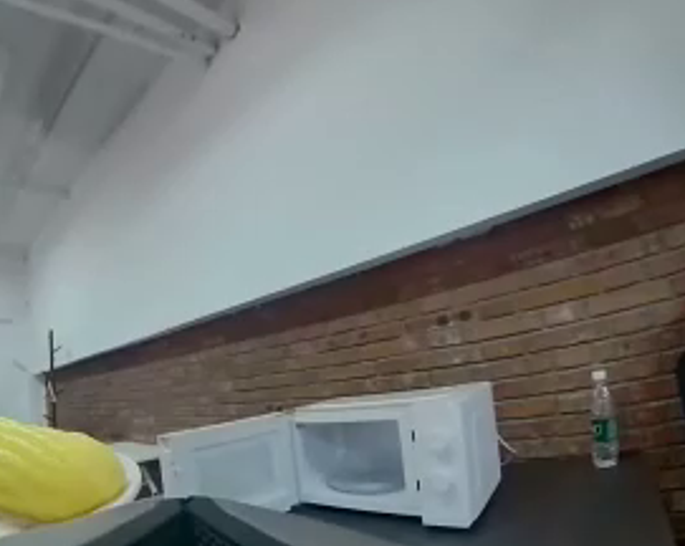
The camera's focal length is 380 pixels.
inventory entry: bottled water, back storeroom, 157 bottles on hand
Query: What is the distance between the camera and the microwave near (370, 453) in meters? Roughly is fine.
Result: 1.1 metres
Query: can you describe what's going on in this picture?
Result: a white microwave sits open on a dark surface, with a clear plastic bottle off to its right. there's a bumpy yellow object at the lower left, and behind everything is a brick wall with a plain white section above it. the view is tilted, with some of the ceiling showing at the top left.
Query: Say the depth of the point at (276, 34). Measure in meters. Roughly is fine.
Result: 1.6 metres
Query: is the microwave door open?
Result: yes, it's open.
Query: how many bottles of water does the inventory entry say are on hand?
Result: the entry says there are 157 bottles on hand.
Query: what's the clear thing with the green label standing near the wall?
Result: it's a plastic bottle.
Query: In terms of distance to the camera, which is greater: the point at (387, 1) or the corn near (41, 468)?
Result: the point at (387, 1)
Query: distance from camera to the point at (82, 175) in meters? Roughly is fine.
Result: 2.8 metres
